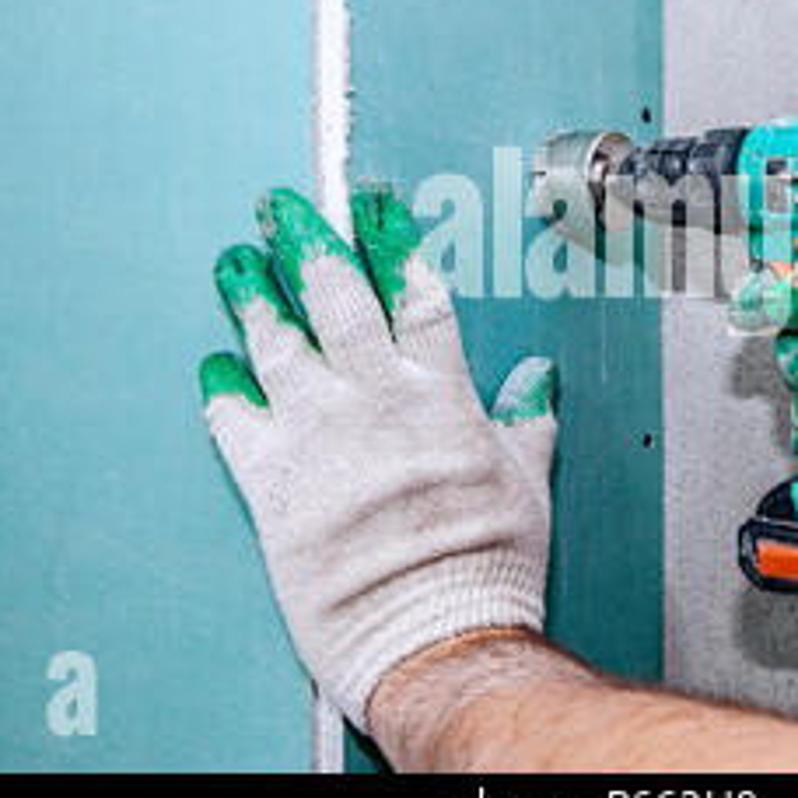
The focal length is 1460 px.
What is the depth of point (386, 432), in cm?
59.3
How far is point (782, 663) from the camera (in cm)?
73.2
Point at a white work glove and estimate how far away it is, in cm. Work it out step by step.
Pixel: (376, 449)
Edges: (299, 197), (432, 638)
Span in the image = √((432 − 299)² + (638 − 197)²) = 461 px
Real span ≈ 18.7 cm
Distance from the camera = focal length × real span / span in the image = 1460 × 18.7 / 461 = 59.2 cm
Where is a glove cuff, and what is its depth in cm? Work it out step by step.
Pixel: (432, 617)
Edges: (323, 684), (540, 561)
Span in the image = √((540 − 323)² + (684 − 561)²) = 249 px
Real span ≈ 10.1 cm
Distance from the camera = focal length × real span / span in the image = 1460 × 10.1 / 249 = 59.2 cm
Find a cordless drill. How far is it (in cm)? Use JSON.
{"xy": [792, 218], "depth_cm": 63.2}
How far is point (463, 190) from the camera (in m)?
0.64
